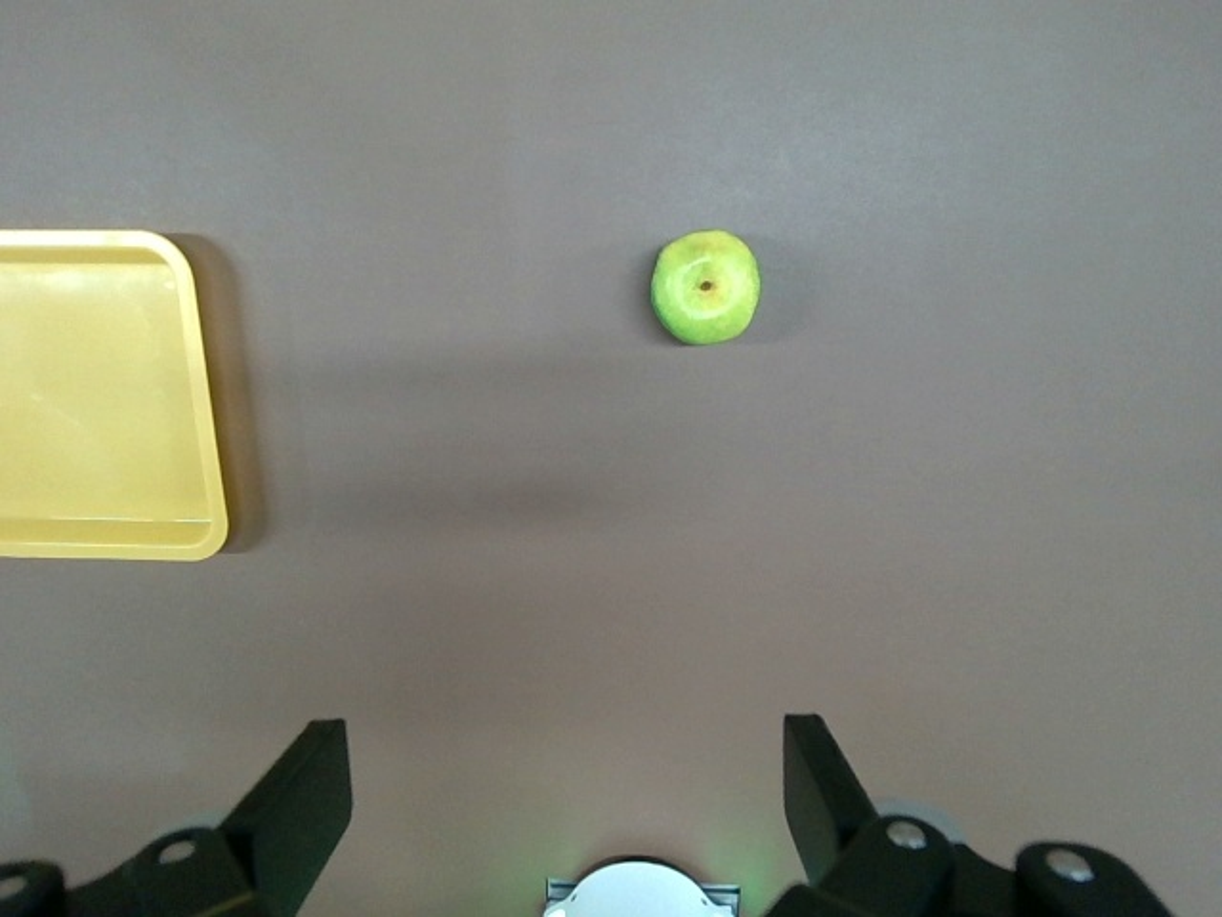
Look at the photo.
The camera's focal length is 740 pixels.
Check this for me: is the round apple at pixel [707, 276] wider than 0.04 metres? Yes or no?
Yes
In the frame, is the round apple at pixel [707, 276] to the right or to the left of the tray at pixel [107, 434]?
right
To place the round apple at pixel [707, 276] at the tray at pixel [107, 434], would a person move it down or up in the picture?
down
